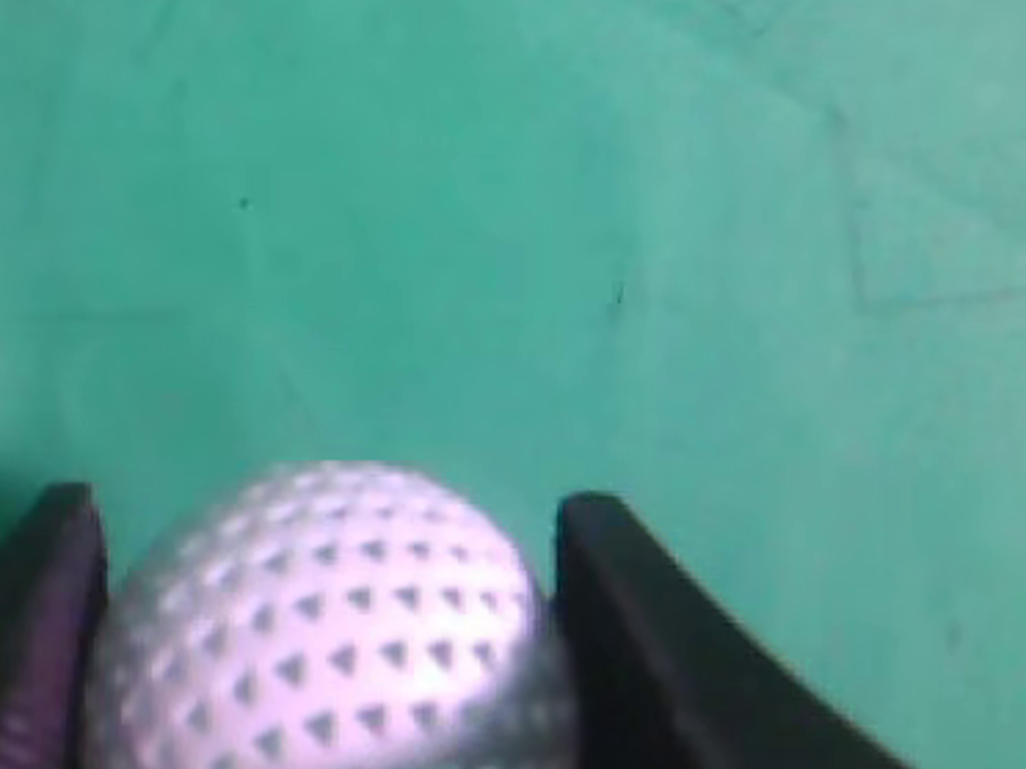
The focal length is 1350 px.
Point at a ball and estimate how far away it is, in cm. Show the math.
Location: (335, 701)
Opposite edges: (86, 682), (569, 682)
Size in pixels = 569 − 86 = 483 px
Real size ≈ 3.4 cm
Distance = focal length × real size / size in pixels = 1350 × 3.4 / 483 = 9.5 cm
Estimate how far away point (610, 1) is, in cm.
20.9
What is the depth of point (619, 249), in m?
0.21
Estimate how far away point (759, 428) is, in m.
0.21
